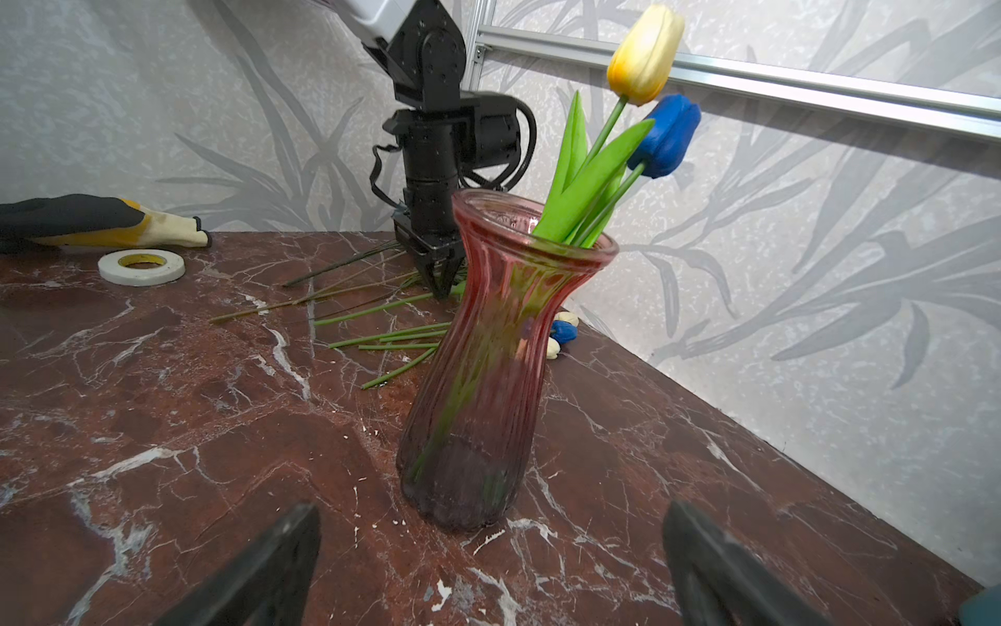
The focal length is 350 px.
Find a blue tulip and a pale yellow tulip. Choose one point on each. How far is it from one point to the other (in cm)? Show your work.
Blue tulip: at (675, 116), depth ≈ 20.2 cm
Pale yellow tulip: at (644, 55), depth ≈ 19.6 cm
Difference across the image ≈ 3.5 cm
Depth difference = 20.2 - 19.6 = 0.6 cm
Distance = √(difference across the image² + depth difference²) = √(3.5² + 0.6²) = 3.6 cm
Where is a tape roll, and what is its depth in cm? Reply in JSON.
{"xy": [116, 266], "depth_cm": 39.7}
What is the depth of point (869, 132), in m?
0.412
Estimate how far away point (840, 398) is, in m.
0.461
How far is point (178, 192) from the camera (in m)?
0.559
